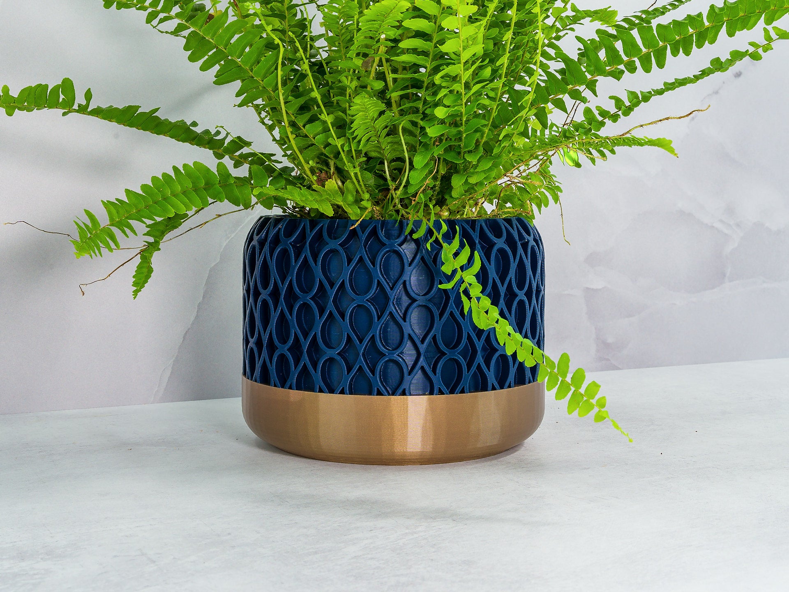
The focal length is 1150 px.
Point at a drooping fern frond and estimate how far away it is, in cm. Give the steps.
Position in the image: (511, 335)
Edges: (418, 230), (631, 441)
Span in pixels = √((631 − 418)² + (441 − 230)²) = 300 px
Actual span ≈ 14.3 cm
Distance from the camera = focal length × actual span ÷ span in pixels = 1150 × 14.3 ÷ 300 = 54.8 cm
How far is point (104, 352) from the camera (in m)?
0.774
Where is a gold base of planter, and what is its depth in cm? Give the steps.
Position in the image: (393, 424)
Edges: (246, 422), (537, 424)
Span in pixels = √((537 − 246)² + (424 − 422)²) = 291 px
Actual span ≈ 15.1 cm
Distance from the camera = focal length × actual span ÷ span in pixels = 1150 × 15.1 ÷ 291 = 59.7 cm
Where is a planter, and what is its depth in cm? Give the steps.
Position in the image: (386, 342)
Edges: (245, 325), (536, 368)
Span in pixels = √((536 − 245)² + (368 − 325)²) = 294 px
Actual span ≈ 15.3 cm
Distance from the camera = focal length × actual span ÷ span in pixels = 1150 × 15.3 ÷ 294 = 59.8 cm
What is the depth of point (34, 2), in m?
0.739
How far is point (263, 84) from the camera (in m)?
0.578
